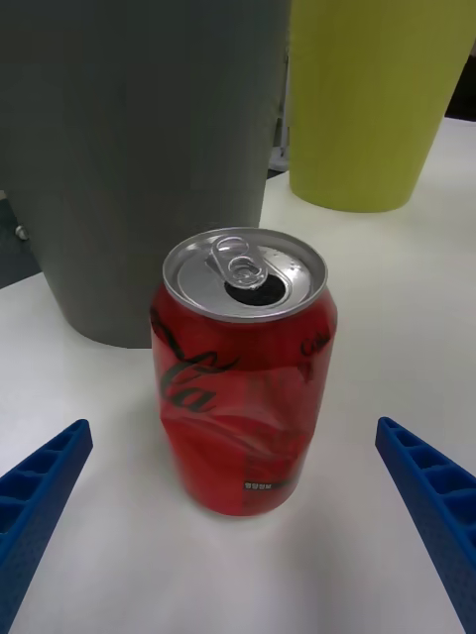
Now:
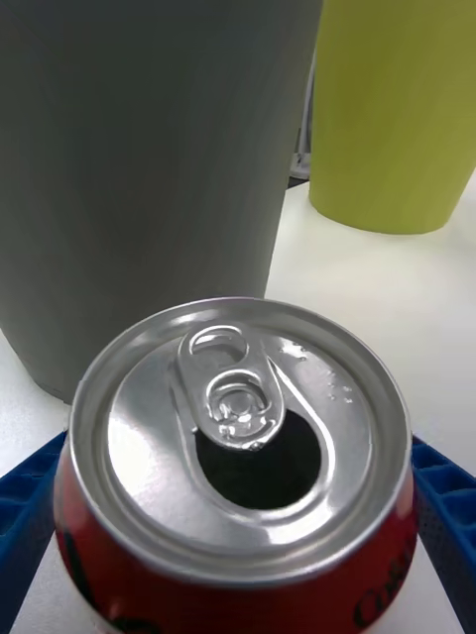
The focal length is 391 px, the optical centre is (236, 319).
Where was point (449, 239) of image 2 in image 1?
[408, 215]
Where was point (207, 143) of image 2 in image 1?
[214, 141]
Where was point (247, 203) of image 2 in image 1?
[240, 182]
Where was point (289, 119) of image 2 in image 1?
[267, 122]
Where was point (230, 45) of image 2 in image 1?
[227, 78]
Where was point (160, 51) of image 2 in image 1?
[185, 85]
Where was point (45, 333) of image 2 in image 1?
[95, 284]
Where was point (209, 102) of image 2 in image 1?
[215, 114]
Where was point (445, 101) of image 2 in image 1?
[395, 100]
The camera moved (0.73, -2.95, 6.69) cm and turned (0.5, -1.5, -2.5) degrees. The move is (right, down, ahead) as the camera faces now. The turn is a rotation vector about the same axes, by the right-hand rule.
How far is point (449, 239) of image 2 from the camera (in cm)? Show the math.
In image 1: (408, 215)
Lens distortion: small
With the camera's turn undone = (408, 215) rotated by (-0.5, 1.5, 2.5) degrees = (424, 225)
Parallax in x = 424 - 449 = -25 px
Pixels from centre = 424 - 236 = 188 px
Depth = (focal length × move right - pixels from centre × move ahead) / parallax = (391 × 0.73 - 188 × 6.69) / (-25) = (285.43 - 1257.72) / (-25) = -972.29 / (-25) = 38.9 cm
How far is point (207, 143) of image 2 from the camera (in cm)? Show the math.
In image 1: (214, 141)
Lens distortion: small
With the camera's turn undone = (214, 141) rotated by (-0.5, 1.5, 2.5) degrees = (232, 145)
Parallax in x = 232 - 207 = 25 px
Pixels from centre = 232 - 236 = -4 px
Depth = (focal length × move right - pixels from centre × move ahead) / parallax = (391 × 0.73 - (-4) × 6.69) / 25 = (285.43 - (-26.76)) / 25 = 312.19 / 25 = 12.5 cm
